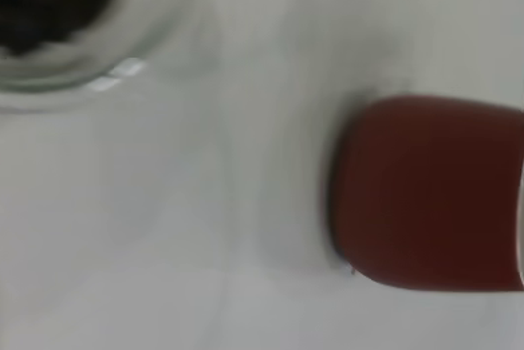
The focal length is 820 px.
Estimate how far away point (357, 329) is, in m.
0.414
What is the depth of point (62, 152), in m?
0.225
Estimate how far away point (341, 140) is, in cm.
37.4
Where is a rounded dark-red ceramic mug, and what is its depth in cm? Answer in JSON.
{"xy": [444, 181], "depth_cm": 33.4}
